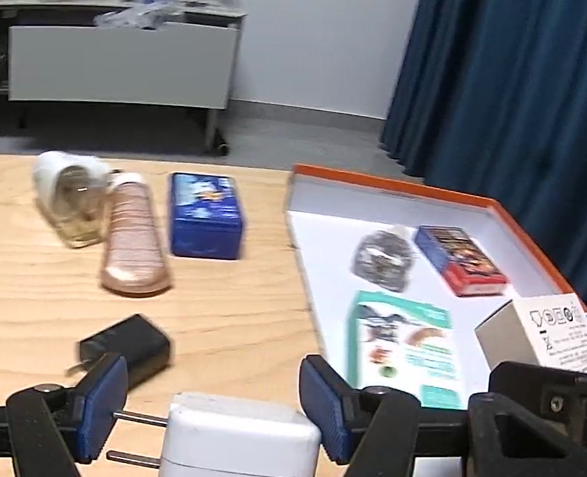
Query: What's the depth to the surface at (0, 326)?
Result: The camera is 0.262 metres from the surface at (0, 326).
Query: What's the z-distance of the surface at (426, 437) from the camera?
Result: The camera is 0.092 metres from the surface at (426, 437).
Query: Given the surface at (572, 190) and the surface at (257, 36), return the one farther from the camera.
Result: the surface at (257, 36)
Query: I want to know how far the surface at (349, 50) is from the camera.
Result: 1.742 metres.
Query: please estimate depth for the surface at (549, 390)
Result: The depth is 0.151 metres.
